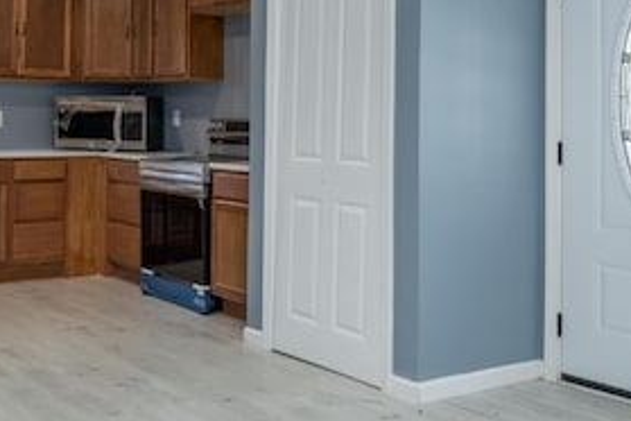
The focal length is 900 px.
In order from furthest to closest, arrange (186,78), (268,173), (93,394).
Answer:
(186,78)
(268,173)
(93,394)

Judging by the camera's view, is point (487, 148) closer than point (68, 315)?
Yes

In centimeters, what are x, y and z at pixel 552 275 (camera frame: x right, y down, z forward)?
(100, 26, 418)

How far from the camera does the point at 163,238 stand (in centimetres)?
552

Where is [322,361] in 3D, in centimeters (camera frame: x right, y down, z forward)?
(2, 67, 423)

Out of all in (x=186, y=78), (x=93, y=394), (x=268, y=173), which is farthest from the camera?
(x=186, y=78)

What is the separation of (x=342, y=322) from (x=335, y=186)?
1.96ft

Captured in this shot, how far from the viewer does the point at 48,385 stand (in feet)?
12.2

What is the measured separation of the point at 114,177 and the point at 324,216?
7.39ft

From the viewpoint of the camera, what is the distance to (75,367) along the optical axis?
158 inches

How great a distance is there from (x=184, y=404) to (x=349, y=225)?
42.0 inches

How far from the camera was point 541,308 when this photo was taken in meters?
4.22

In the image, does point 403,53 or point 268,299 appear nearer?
point 403,53

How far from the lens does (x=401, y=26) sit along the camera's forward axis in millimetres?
3739

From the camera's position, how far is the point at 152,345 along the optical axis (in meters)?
4.47

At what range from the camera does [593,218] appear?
4034 millimetres

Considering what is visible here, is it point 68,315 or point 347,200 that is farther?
point 68,315

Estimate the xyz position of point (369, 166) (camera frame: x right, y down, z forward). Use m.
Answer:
(0.22, -0.19, 3.95)

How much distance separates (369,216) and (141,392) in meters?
1.21

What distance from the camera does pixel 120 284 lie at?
5.92 meters

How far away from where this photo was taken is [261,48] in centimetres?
448

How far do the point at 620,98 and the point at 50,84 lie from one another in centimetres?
418

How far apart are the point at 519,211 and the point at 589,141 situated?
41 centimetres
